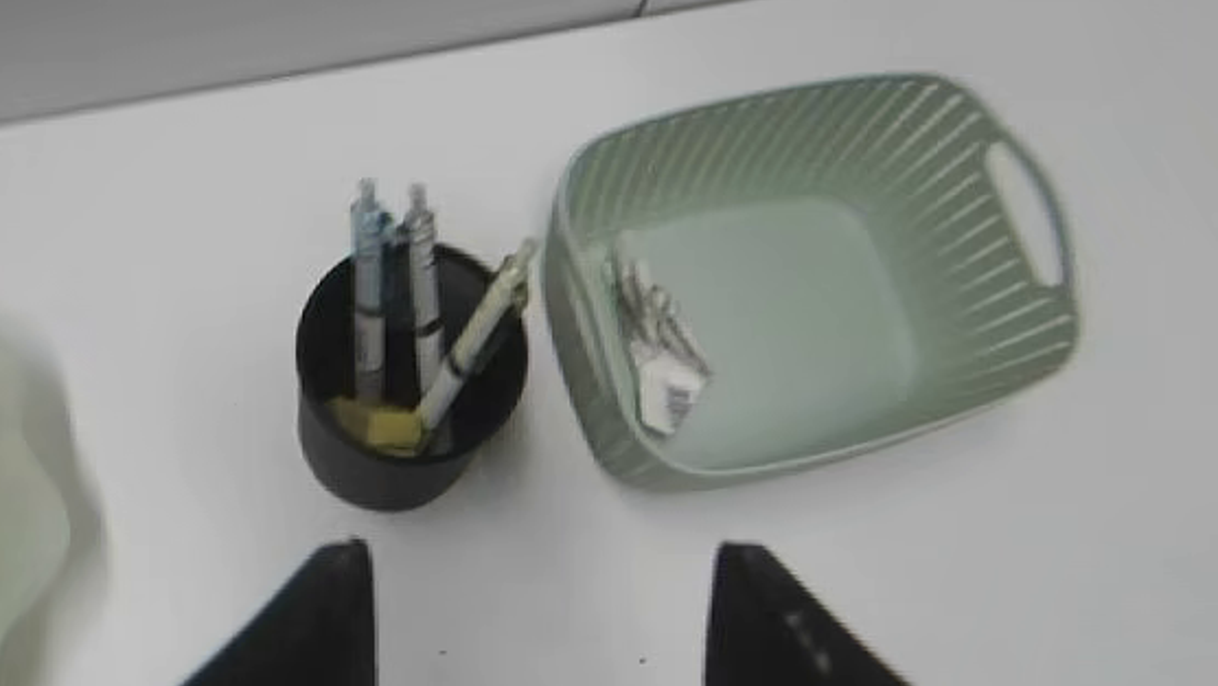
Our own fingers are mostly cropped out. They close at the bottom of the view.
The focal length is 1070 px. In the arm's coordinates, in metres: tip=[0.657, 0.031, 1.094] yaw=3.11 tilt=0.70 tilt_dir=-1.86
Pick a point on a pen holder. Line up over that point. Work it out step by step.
Pen holder: at (369, 478)
Spot straight below the gripper: (353, 660)
Offset right in the picture ≈ -0.002 m
Offset up in the picture ≈ 0.063 m
Picture right, in the arm's axes = (cos(yaw), sin(yaw)) = (cos(3.11), sin(3.11)) = (-1.000, 0.032)
Picture up, in the arm's axes = (-sin(yaw), cos(yaw)) = (-0.032, -1.000)
Move = offset right × picture right + offset up × picture up = -0.002 × (-1.000, 0.032) + 0.063 × (-0.032, -1.000) = (0.000, -0.063) m
Goal = tip + move = (0.657, 0.031) + (0.000, -0.063) = (0.657, -0.032) m
Distance to move = √(0.000² + (-0.063)²) = 0.063 m
Lined up before the move (within 0.02 m)? 0.063 ≥ 0.02, so no
